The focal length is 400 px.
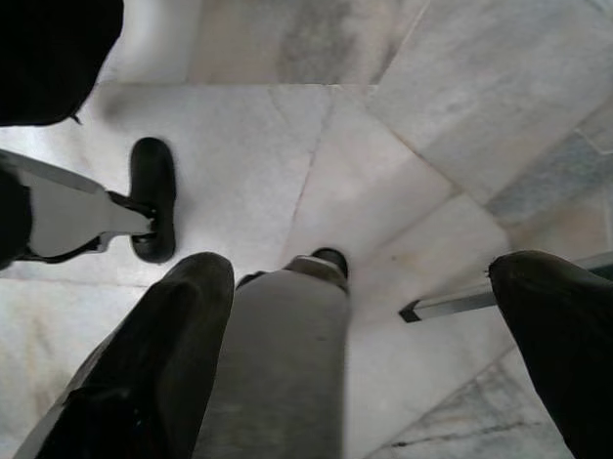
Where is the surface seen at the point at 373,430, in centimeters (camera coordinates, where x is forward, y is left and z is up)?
(61.2, -10.5, -31.1)

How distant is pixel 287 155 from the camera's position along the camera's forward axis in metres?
0.587

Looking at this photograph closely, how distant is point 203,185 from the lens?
605mm

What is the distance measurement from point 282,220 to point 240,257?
0.086 metres

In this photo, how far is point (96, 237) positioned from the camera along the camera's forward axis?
40.8cm

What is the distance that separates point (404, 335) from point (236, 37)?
0.506 meters

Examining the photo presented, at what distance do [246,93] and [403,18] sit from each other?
0.804 feet

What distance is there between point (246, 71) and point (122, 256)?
0.346 metres

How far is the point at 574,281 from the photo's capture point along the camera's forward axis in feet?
0.239

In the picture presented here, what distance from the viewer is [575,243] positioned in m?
0.568

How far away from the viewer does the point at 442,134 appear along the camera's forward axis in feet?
1.840

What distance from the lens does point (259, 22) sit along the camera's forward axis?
0.566 m

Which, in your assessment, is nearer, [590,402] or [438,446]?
[590,402]

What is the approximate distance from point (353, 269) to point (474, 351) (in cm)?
21.7

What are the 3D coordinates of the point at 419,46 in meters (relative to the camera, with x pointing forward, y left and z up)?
(0.550, -0.159, 0.257)

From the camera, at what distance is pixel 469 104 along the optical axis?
55.2 centimetres

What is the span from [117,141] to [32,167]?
0.327 meters

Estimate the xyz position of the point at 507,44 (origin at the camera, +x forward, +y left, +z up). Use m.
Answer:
(0.543, -0.279, 0.257)

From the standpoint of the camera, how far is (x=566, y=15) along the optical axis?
0.528 metres

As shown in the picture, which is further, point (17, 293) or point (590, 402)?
point (17, 293)

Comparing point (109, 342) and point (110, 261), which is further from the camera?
point (110, 261)
